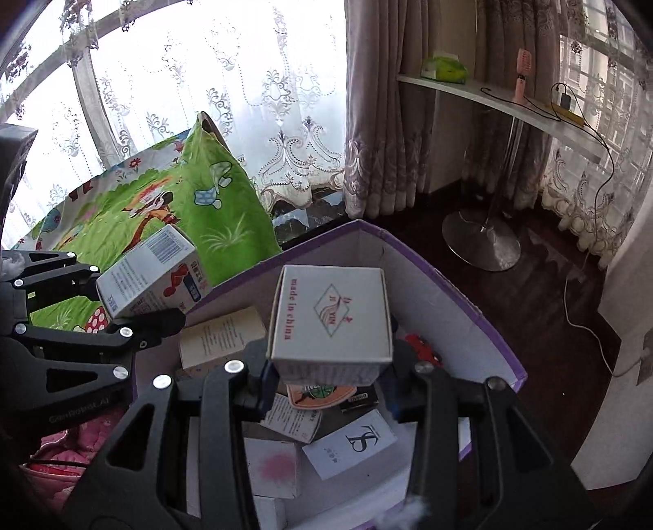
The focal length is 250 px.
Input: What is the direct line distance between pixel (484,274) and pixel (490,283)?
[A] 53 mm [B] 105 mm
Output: [A]
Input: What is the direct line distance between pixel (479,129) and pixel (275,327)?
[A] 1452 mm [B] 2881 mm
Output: [A]
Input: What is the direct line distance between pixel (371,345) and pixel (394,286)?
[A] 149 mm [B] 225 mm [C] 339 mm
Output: [B]
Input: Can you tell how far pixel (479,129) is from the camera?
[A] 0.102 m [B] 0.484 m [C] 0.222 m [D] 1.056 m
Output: [D]
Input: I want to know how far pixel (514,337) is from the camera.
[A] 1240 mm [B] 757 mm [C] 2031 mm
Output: [B]
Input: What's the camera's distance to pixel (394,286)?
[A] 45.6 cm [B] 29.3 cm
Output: [B]
